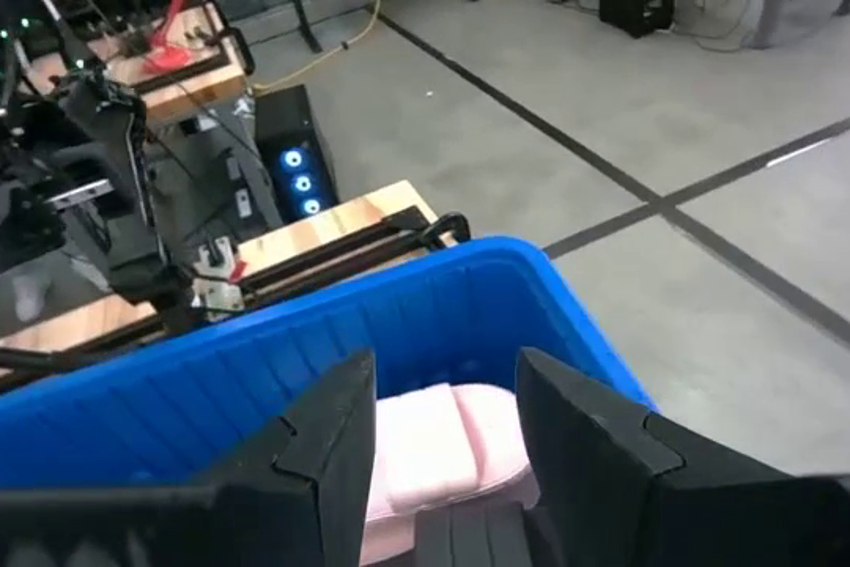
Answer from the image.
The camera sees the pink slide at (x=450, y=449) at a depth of 40 cm.
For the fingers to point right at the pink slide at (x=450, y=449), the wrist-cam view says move down.
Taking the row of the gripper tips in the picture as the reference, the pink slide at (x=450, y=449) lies below it.
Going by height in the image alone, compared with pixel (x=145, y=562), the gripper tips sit higher.
